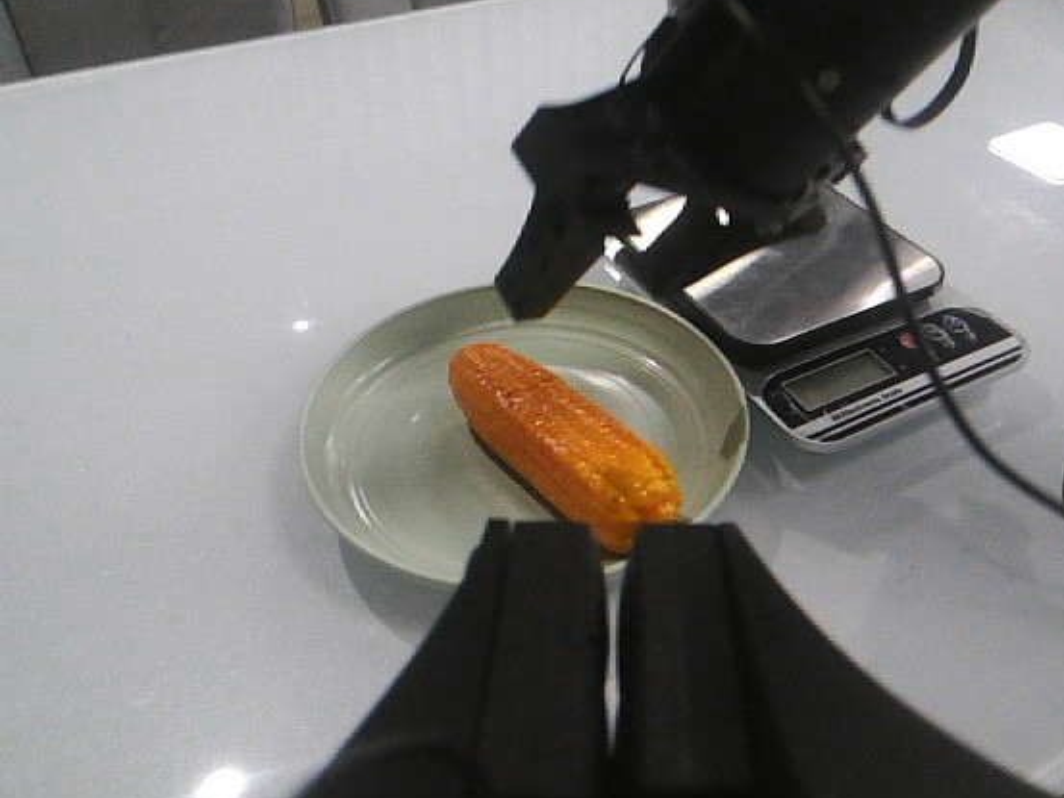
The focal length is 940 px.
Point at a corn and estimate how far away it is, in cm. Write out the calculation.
Position in the image: (562, 445)
Opposite edges: (529, 487), (593, 401)
Size in pixels = √((593 - 529)² + (487 - 401)²) = 107 px
True size ≈ 4.5 cm
Depth = focal length · true size / size in pixels = 940 · 4.5 / 107 = 39.5 cm
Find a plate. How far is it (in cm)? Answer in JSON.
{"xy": [376, 448], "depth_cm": 42.7}
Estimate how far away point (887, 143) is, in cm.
69.3
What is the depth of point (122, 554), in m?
0.398
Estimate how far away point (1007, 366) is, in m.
0.459
